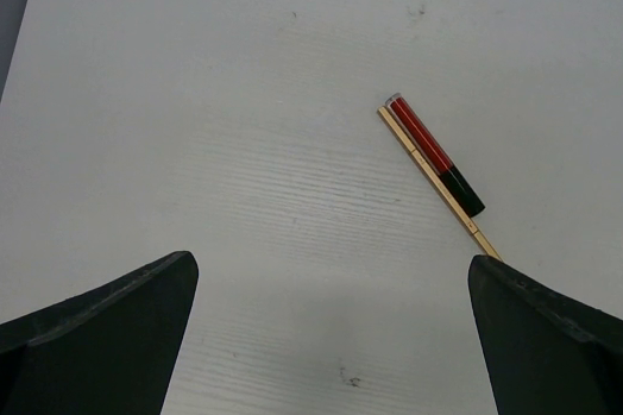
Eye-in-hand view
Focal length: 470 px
Q1. When the red lip gloss tube located at (x=451, y=177) is dragged toward the photo's centre, which side of it trails, right or left?
A1. right

Q2. Were the red lip gloss tube located at (x=451, y=177) moved across to the gripper's other side, would it appear left of the gripper in the image?
A2. yes

